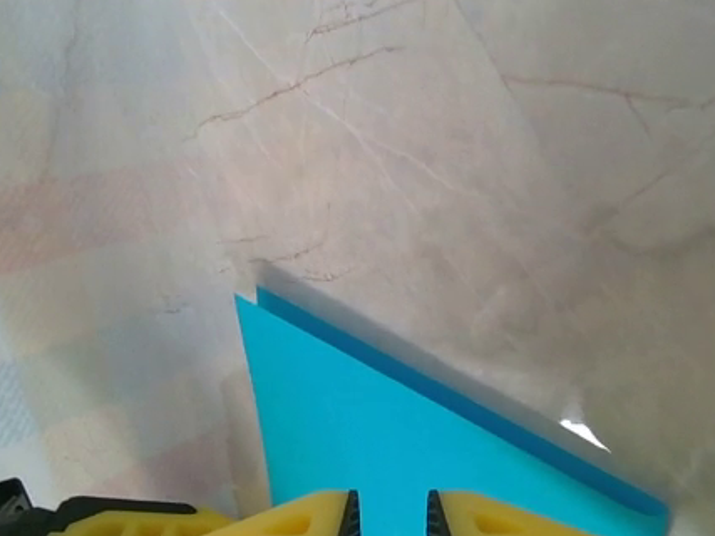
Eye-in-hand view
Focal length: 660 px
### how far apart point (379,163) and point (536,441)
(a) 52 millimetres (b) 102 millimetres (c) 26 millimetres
a

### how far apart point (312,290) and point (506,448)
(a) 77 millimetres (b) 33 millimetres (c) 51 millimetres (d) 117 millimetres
c

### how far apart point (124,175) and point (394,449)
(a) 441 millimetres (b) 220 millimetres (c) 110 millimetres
c

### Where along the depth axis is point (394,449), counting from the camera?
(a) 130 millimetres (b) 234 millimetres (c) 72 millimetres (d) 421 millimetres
a

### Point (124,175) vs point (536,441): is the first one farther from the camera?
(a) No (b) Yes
b

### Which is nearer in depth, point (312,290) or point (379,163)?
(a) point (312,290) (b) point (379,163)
b

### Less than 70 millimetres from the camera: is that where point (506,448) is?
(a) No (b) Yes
a

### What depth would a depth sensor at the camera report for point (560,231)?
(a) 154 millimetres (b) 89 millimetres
b

